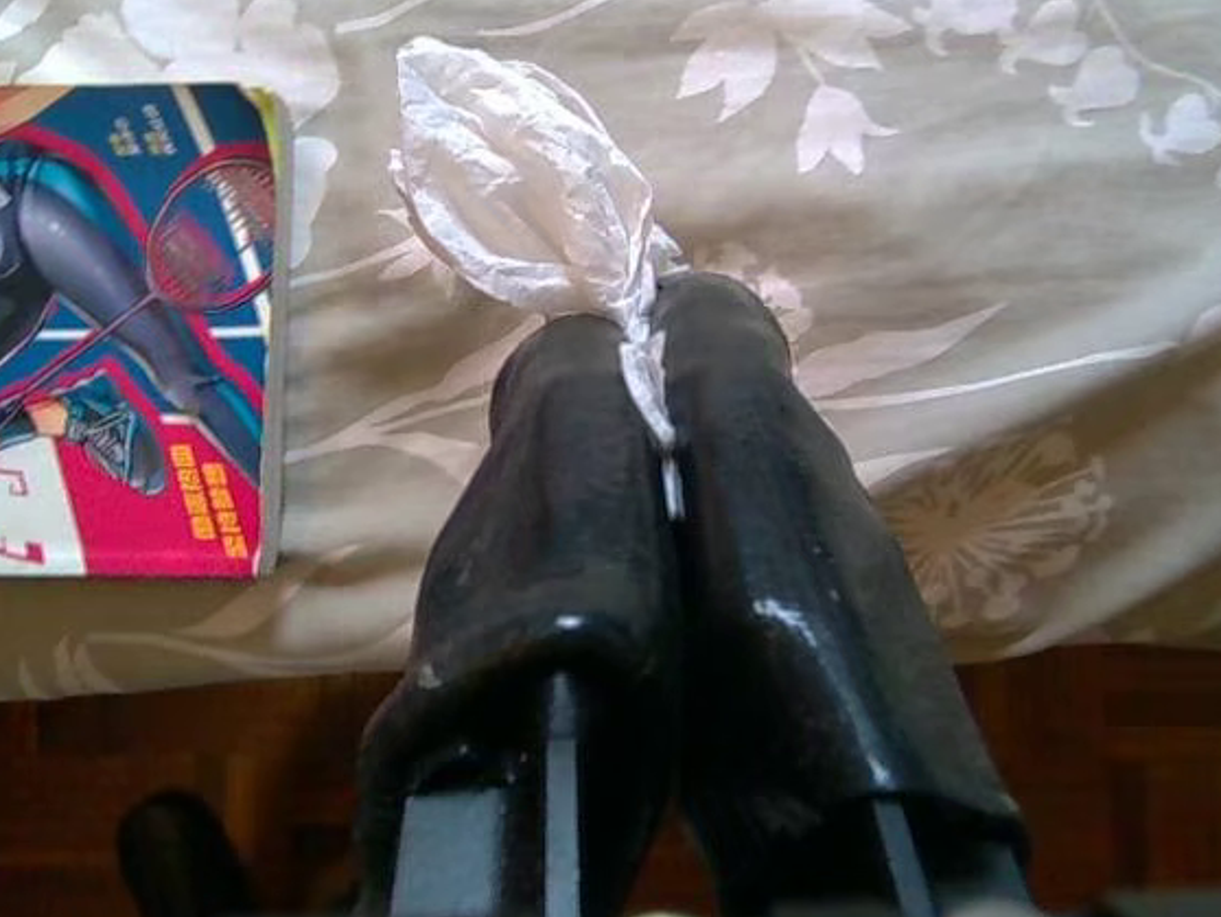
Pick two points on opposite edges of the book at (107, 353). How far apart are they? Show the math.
Real span ≈ 14.9 cm
Edge pixels: (107, 86), (107, 574)
Apparent span = 574 - 86 = 488 px
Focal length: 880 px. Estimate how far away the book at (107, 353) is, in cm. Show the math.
Distance = focal length × real span / apparent span = 880 × 14.9 / 488 = 26.9 cm
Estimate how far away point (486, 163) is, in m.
0.093
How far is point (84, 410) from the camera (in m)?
0.263
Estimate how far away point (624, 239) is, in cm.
9.1
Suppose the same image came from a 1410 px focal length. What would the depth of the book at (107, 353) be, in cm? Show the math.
Distance = focal length × real span / apparent span = 1410 × 14.9 / 488 = 43.1 cm
